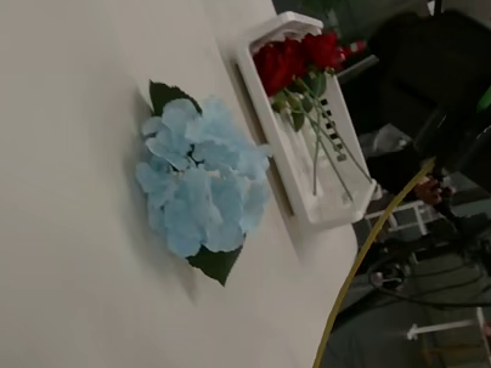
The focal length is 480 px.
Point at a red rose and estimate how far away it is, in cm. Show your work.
Position in the image: (326, 50)
Edge pixels: (306, 53), (342, 49)
Size in the image = sqrt((342 - 306)**2 + (53 - 49)**2) = 36 px
True size ~ 7.0 cm
Distance = focal length * true size / size in the image = 480 * 7.0 / 36 = 93.3 cm
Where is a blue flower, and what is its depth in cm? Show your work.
Position in the image: (193, 179)
Edge pixels: (202, 113), (202, 245)
Size in the image = 245 - 113 = 132 px
True size ~ 13.7 cm
Distance = focal length * true size / size in the image = 480 * 13.7 / 132 = 49.8 cm
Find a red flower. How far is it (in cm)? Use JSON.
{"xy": [275, 66], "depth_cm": 79.1}
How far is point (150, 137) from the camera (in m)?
0.539
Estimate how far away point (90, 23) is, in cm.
50.0
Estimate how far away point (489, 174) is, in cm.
24.2
